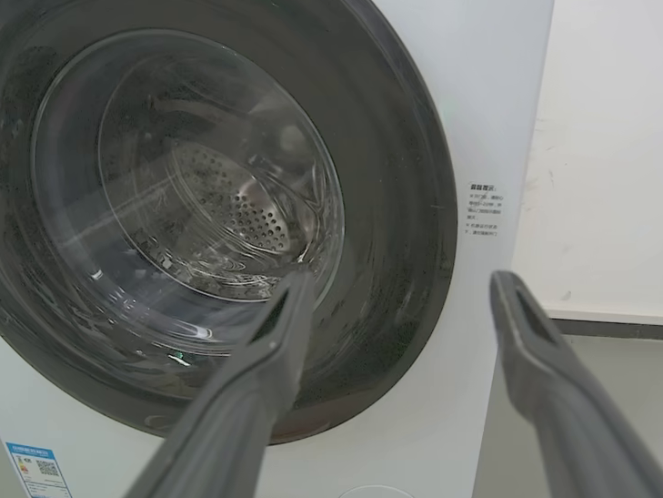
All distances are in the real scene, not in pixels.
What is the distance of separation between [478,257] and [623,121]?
60.5cm

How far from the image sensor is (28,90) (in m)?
0.415

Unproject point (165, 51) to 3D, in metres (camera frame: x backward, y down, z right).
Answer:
(-0.396, -0.165, -0.137)

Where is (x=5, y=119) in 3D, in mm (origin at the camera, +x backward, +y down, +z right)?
(-427, -113, -284)

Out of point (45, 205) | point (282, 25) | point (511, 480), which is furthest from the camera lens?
point (511, 480)

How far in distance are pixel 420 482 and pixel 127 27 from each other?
54.2 centimetres

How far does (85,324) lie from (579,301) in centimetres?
90.3

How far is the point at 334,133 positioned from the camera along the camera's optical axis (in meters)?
0.351

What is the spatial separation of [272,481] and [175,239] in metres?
0.317

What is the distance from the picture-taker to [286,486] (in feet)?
1.854

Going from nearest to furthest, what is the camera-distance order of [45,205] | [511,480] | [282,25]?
[282,25]
[45,205]
[511,480]

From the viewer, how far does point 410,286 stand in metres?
0.367

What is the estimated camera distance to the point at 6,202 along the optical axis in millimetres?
455

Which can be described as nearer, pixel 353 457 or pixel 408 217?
pixel 408 217

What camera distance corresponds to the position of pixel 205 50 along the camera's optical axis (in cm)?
38.7

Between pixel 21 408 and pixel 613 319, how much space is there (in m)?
1.058

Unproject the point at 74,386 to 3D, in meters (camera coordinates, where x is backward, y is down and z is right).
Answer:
(-0.509, 0.147, -0.272)

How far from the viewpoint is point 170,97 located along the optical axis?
0.435m

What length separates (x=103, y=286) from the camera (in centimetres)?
49.9

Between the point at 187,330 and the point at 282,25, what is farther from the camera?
the point at 187,330

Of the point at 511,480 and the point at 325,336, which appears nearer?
the point at 325,336

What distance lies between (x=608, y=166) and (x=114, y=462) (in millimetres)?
938

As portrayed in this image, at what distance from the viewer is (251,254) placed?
0.496 metres
